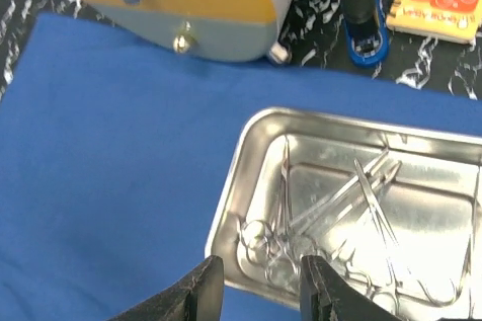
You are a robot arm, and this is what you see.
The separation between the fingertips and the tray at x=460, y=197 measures 23 cm.
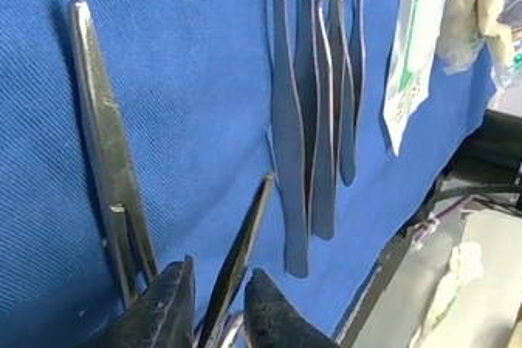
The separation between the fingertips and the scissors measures 5 cm.
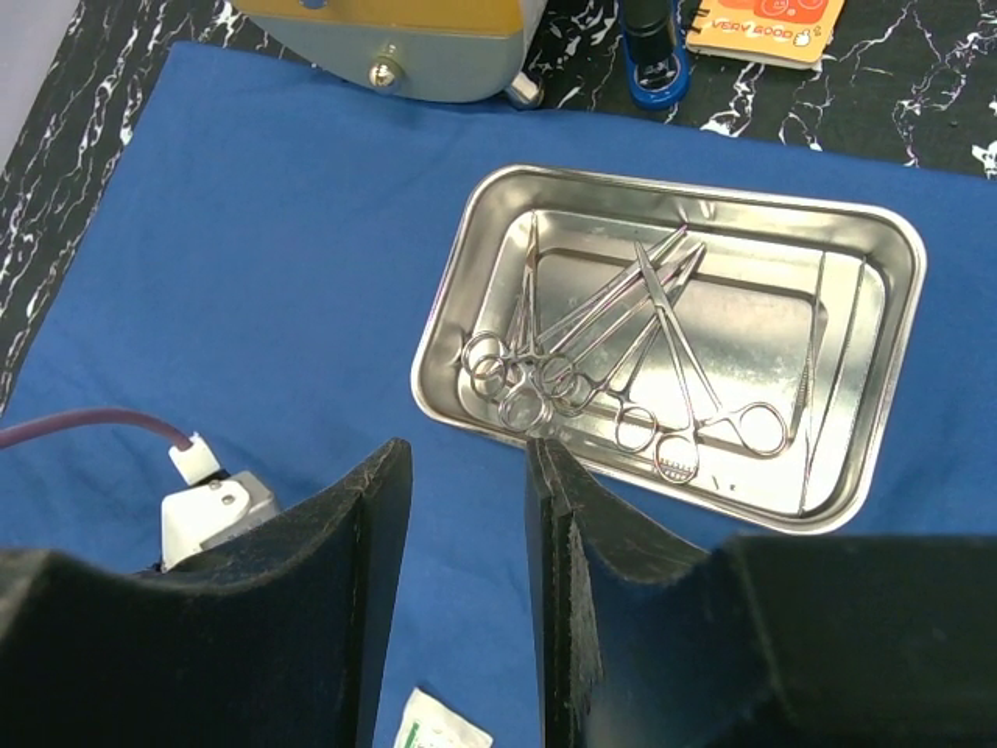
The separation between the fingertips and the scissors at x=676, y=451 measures 22 cm.
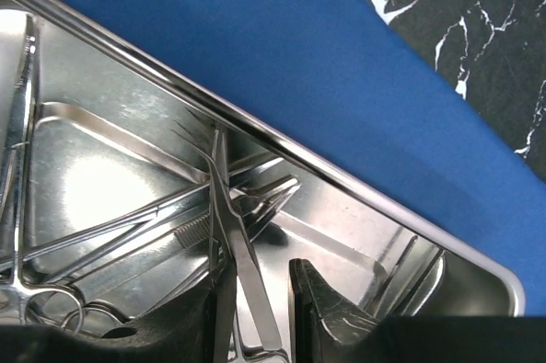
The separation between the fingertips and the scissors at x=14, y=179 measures 10 cm.
